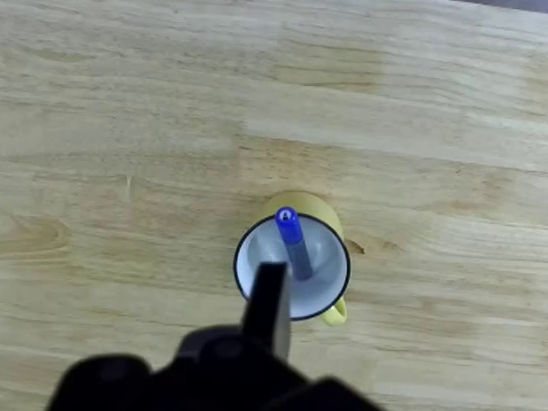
**Camera-to-spot at x=248, y=243 range? Answer in inches.**
20.9 inches

**How far is the spot at x=428, y=135 from where the picture was taken? Answer in inches.**
22.7 inches

**Quick check: how far is the spot at x=392, y=143 from the spot at x=428, y=135? Answer in inches.**
1.3 inches

**What is the distance between the camera and the spot at x=392, y=143? Answer in inches.**
22.9 inches

**What depth would a depth sensor at the camera report for the spot at x=221, y=292? Answer in inches.**
25.3 inches

**Work out how far the spot at x=137, y=91 is from the camera's viewpoint. Answer in inches.**
23.1 inches

**Length of the straight line joining the spot at x=221, y=292 and the spot at x=248, y=243? Answer in inches.**
5.0 inches

